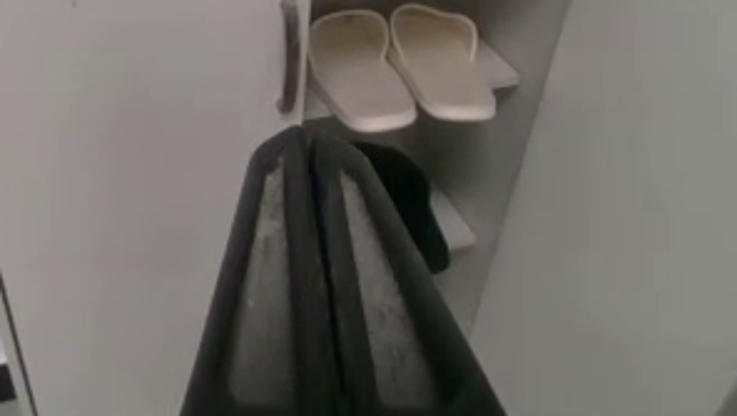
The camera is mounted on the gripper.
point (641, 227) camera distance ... 731 mm
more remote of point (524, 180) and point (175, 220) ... Point (524, 180)
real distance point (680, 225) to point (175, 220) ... 410 mm
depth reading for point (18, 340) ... 620 mm
